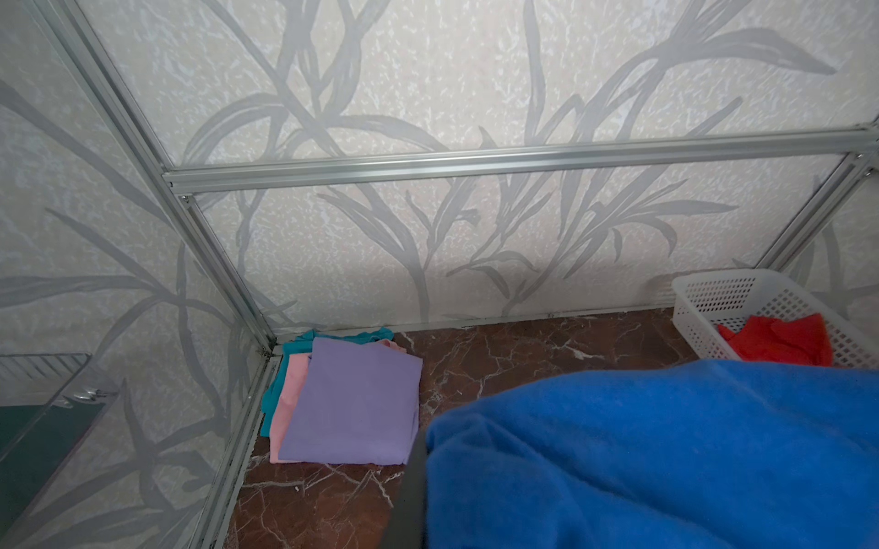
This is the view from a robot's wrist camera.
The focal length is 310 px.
In three-dimensional space, how far apart are the bright red shirt near <779, 340> and the white perforated basket near <722, 304>? Round it.
approximately 11cm
Not the length, the width: how wide is the lavender shirt near <351, 404>? Round it.
approximately 27cm
Judging from the image, how far is the teal shirt near <276, 385> from the lavender shirt near <351, 404>? Round it.
approximately 19cm
